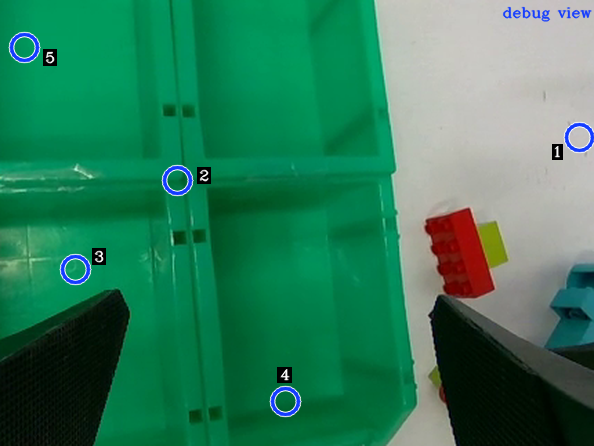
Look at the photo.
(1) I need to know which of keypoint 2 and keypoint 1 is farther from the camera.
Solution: Keypoint 1
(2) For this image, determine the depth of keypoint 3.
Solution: 321 millimeters
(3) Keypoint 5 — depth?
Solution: 325 millimeters
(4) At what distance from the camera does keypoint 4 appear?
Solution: 356 millimeters
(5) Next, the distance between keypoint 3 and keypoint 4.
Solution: 158 millimeters
